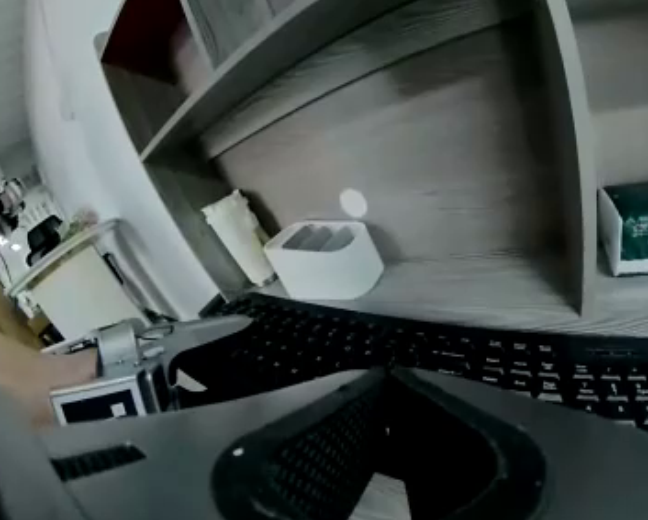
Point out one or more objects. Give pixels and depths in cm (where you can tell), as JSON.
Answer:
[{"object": "keyboard", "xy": [533, 359]}, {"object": "white container", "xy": [325, 261], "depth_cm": 39.9}]

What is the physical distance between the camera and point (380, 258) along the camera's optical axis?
0.463 meters

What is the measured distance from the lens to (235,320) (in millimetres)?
279

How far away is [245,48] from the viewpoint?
8.71 inches

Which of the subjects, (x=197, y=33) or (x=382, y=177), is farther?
(x=382, y=177)

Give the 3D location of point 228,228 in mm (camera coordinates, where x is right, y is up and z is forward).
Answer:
(-185, 58, 539)

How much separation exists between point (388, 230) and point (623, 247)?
31.2 centimetres

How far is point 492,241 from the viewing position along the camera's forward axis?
327 millimetres

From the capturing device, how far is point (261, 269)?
588 millimetres

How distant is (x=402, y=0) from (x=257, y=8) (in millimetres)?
204

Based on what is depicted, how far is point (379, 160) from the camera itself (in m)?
0.359

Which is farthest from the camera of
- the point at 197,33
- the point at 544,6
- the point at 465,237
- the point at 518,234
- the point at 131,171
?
the point at 131,171

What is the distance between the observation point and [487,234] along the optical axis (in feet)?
1.072

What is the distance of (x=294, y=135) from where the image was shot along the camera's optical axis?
0.413 metres

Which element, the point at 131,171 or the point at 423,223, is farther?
the point at 131,171

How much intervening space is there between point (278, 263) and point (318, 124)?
231 mm

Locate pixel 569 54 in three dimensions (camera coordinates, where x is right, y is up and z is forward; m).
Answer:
(0.140, 0.122, 0.096)

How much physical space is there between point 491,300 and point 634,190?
8.06 inches
